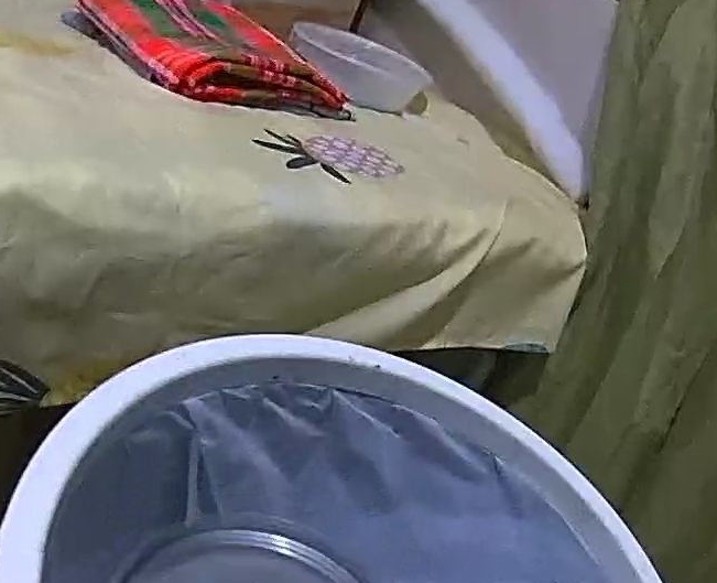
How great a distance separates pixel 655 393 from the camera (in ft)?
2.813

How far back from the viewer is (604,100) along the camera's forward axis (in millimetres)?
870

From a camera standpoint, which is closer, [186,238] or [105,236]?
[105,236]

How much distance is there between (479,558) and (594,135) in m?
0.829

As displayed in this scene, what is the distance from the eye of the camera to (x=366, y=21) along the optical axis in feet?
4.238

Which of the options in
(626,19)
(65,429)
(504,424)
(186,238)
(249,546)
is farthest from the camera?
(626,19)

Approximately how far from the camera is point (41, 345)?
0.488 meters

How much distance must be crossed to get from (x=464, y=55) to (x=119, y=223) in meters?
0.811

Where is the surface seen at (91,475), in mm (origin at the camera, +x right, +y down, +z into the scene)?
(-77, 52, 181)

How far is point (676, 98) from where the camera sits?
2.789ft

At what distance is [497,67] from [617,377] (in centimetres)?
52.7

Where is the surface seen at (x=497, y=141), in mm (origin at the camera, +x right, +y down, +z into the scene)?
(228, -250, 1082)

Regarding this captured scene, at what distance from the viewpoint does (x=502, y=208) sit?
0.814 meters

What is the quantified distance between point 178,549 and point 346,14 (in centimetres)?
127.3

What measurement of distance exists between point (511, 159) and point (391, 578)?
854mm

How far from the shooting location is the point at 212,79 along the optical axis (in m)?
0.719

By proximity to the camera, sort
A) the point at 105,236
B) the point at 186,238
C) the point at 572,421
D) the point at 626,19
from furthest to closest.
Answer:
the point at 572,421, the point at 626,19, the point at 186,238, the point at 105,236

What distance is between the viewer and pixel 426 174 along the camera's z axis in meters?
0.818

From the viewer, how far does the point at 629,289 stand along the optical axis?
88.1 centimetres

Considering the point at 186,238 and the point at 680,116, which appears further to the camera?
the point at 680,116

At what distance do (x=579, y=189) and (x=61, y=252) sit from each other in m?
0.730

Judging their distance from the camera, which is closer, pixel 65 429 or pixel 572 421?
pixel 65 429

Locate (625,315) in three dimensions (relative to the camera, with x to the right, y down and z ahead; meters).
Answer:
(0.366, 0.016, 0.887)
